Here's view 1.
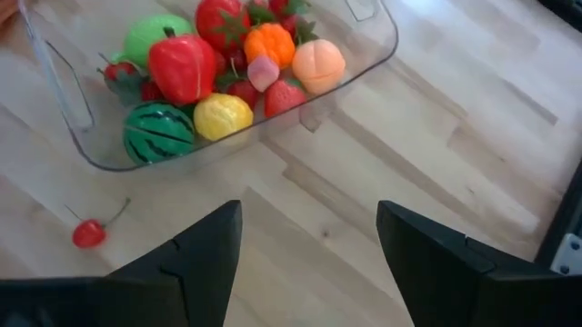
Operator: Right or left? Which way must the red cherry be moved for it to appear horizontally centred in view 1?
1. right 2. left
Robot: 1
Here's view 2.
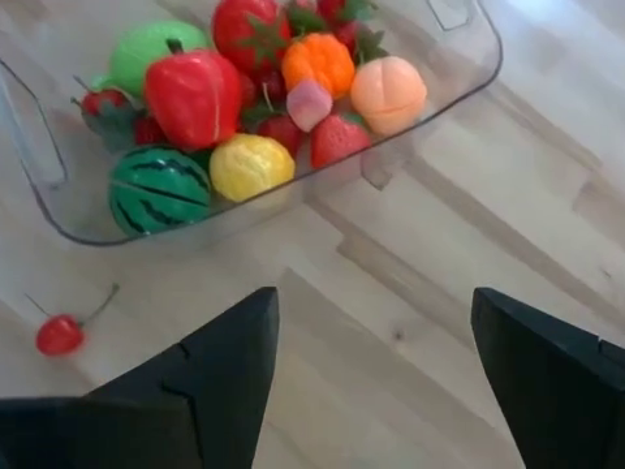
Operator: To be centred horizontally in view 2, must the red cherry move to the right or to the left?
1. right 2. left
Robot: 1
